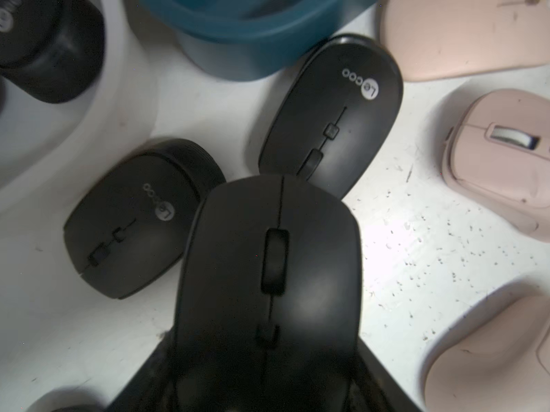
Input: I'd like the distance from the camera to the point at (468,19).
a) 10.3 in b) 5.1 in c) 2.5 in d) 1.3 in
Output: b
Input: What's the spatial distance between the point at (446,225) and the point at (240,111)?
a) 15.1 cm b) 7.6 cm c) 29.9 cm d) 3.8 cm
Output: a
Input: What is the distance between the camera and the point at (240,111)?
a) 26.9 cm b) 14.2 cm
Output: b
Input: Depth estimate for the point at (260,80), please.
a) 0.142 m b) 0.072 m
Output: a
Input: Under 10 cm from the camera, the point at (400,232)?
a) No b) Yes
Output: a
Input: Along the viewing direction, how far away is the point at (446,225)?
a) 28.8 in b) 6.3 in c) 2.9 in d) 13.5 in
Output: b
